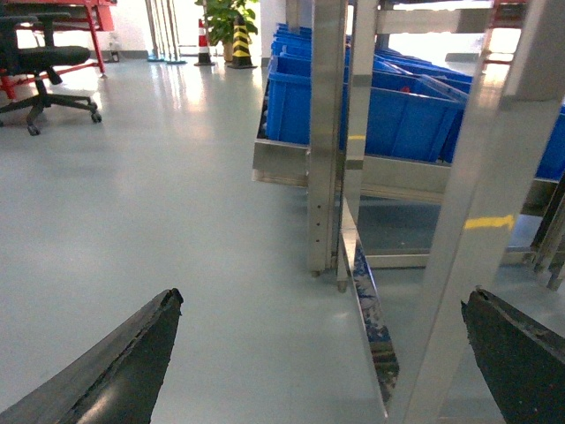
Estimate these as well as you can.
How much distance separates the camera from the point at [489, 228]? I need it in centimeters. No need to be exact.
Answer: about 25 cm
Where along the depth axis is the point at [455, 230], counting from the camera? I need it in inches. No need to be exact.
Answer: about 10 in
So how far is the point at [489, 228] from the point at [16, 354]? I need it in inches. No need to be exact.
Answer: about 37 in
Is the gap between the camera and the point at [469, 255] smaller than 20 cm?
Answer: nope
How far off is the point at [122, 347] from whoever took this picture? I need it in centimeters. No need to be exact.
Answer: about 8 cm
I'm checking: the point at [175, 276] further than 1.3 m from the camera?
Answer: nope
